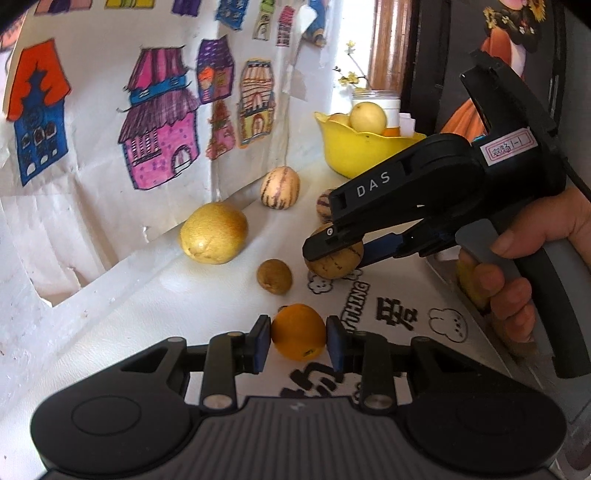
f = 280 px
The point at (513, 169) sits 9 centimetres from the camera.
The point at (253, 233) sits 29 centimetres from the camera.
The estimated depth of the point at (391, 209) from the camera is 14 centimetres.
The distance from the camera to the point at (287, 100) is 34 centimetres.
